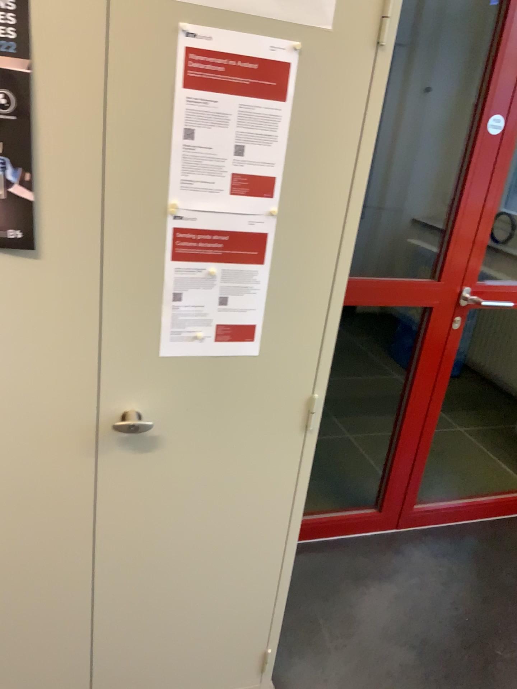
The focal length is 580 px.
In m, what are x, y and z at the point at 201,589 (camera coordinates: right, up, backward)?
(-0.14, -0.63, -1.45)

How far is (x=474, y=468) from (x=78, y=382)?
2.40 meters

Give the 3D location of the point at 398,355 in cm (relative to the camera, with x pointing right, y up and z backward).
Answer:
(106, -14, -432)

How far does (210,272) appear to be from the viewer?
112 cm

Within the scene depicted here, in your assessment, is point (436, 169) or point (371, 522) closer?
point (371, 522)

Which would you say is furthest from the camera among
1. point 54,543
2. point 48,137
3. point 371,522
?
point 371,522

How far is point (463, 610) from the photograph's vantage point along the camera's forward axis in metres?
2.08

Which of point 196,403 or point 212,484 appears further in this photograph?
point 212,484

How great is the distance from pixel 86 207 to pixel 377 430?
2.51 metres

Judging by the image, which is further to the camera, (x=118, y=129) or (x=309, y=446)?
(x=309, y=446)

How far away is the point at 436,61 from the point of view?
14.9 feet

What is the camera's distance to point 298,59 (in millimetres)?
1008

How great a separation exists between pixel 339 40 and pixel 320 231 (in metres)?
0.34

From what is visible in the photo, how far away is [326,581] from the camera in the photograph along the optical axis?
2.12 metres

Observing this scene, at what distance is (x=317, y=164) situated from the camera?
1.10 m

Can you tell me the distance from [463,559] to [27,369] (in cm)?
196

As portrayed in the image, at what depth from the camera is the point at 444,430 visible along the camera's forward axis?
11.1ft

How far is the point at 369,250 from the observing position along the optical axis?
4.65 metres

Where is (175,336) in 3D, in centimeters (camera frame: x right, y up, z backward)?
(-16, 0, -115)

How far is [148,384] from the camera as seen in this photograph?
1178 mm

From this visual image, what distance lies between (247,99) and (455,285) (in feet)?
4.21

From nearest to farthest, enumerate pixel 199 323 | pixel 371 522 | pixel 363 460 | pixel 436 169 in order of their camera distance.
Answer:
pixel 199 323 < pixel 371 522 < pixel 363 460 < pixel 436 169

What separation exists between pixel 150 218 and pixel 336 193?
1.20 ft
